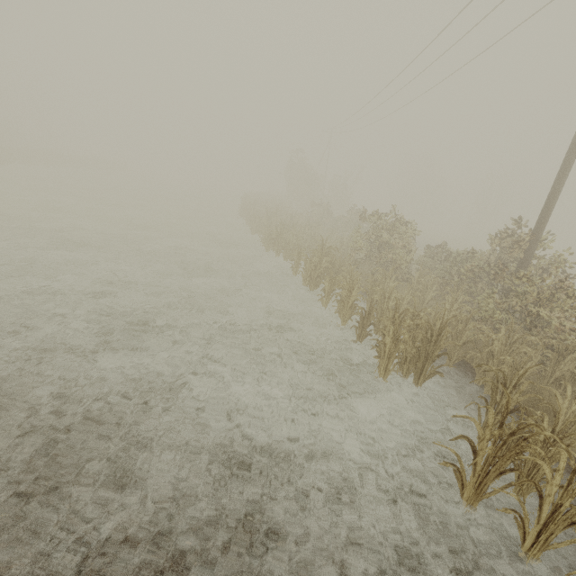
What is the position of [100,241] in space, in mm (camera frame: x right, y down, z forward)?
(-8267, -2042, 12688)

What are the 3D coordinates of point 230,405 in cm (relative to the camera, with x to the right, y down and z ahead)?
(-103, 211, 518)

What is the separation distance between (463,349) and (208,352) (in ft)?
23.9

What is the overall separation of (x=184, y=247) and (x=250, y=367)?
392 inches

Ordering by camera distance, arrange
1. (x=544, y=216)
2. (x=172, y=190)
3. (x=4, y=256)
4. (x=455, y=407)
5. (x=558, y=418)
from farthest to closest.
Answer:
(x=172, y=190) > (x=4, y=256) > (x=544, y=216) > (x=455, y=407) > (x=558, y=418)

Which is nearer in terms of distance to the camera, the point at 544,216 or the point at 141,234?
the point at 544,216

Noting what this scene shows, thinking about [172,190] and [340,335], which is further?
[172,190]

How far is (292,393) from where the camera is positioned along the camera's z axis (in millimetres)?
5797

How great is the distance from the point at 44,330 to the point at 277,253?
10741 millimetres

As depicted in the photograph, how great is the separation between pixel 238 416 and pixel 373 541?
2.55 m

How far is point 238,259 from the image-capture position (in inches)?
554

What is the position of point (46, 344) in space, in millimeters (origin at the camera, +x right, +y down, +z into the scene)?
(-4818, 1122, 5742)

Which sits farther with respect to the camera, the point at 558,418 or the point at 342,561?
the point at 558,418

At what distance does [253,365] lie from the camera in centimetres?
640

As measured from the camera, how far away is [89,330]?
6438mm

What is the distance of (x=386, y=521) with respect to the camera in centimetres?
381

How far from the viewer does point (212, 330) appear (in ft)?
24.4

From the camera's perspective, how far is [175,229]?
17672 mm

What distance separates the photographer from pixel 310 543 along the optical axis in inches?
134

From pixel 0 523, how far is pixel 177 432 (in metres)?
1.95

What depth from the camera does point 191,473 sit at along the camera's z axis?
3896 mm

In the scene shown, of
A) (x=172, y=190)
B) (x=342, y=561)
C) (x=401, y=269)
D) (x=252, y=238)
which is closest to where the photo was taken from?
(x=342, y=561)
